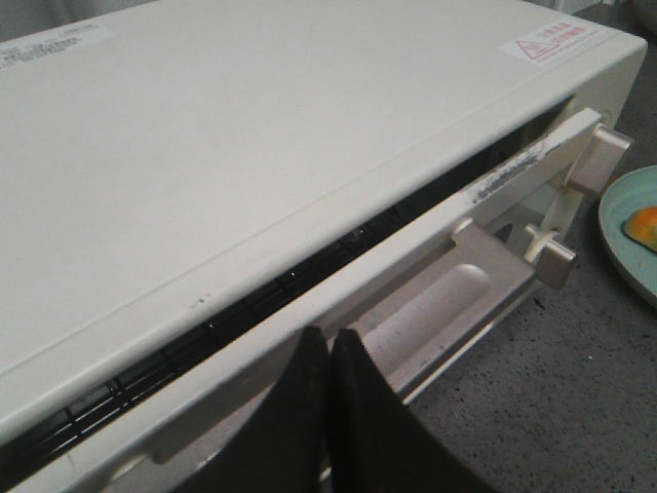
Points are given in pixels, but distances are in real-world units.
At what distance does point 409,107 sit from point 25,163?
0.440 ft

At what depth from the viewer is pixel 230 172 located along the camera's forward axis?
0.163m

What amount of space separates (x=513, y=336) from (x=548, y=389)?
4.1cm

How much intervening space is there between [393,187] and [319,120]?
45mm

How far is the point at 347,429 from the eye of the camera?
7.7 cm

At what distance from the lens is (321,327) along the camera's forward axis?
0.456ft

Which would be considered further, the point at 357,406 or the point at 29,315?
the point at 29,315

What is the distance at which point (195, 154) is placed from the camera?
171mm

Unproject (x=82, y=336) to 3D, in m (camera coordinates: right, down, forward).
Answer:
(-0.057, 0.026, 0.119)

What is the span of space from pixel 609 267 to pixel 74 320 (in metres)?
0.392

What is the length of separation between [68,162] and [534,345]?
1.005ft

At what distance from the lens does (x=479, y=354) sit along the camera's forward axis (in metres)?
0.342

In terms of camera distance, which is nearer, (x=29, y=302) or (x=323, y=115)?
(x=29, y=302)

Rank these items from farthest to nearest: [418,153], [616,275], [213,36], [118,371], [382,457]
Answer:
[616,275], [213,36], [418,153], [118,371], [382,457]

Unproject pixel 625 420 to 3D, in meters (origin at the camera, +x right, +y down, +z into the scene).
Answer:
(0.180, 0.118, 0.310)

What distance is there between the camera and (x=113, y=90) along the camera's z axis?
0.203 metres

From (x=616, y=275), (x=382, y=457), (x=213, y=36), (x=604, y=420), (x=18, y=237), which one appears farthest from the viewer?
(x=616, y=275)

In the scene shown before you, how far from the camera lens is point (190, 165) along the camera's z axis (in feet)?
0.544

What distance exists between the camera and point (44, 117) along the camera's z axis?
0.189m

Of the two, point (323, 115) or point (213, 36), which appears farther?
point (213, 36)

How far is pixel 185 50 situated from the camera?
0.228 meters

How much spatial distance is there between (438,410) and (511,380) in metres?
0.054

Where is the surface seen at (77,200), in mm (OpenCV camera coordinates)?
(-76, -8, 154)
